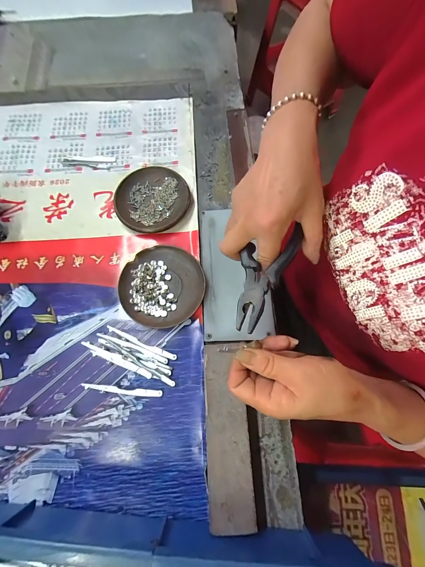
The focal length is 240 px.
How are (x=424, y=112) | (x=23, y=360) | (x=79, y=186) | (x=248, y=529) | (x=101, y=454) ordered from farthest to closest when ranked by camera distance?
(x=79, y=186)
(x=23, y=360)
(x=101, y=454)
(x=248, y=529)
(x=424, y=112)

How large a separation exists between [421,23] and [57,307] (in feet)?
1.500

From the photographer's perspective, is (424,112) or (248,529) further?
(248,529)

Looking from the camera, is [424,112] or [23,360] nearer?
[424,112]

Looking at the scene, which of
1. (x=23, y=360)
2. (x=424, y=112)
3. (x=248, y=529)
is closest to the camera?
(x=424, y=112)

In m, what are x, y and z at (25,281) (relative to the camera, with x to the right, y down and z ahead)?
(-0.274, -0.003, 0.347)

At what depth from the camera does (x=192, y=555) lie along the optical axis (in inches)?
7.86

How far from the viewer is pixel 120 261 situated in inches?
13.87

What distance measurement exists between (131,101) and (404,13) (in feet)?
1.371

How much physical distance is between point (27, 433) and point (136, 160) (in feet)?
1.387

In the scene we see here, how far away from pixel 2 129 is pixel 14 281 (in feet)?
1.010

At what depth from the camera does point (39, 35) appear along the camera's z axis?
20.54 inches

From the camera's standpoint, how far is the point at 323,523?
39.2cm

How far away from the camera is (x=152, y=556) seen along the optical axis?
197 millimetres

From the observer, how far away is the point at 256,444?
0.284m

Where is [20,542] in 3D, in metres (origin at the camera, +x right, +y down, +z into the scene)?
(-0.164, 0.220, 0.201)

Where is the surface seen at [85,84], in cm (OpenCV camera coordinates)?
(-25.3, -39.6, 47.1)

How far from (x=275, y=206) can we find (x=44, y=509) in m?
0.409

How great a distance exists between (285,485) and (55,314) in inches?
14.30

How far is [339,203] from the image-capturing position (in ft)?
0.770

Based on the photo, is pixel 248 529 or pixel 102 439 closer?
pixel 248 529

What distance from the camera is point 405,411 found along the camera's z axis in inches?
8.10

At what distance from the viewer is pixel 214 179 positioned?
0.391m
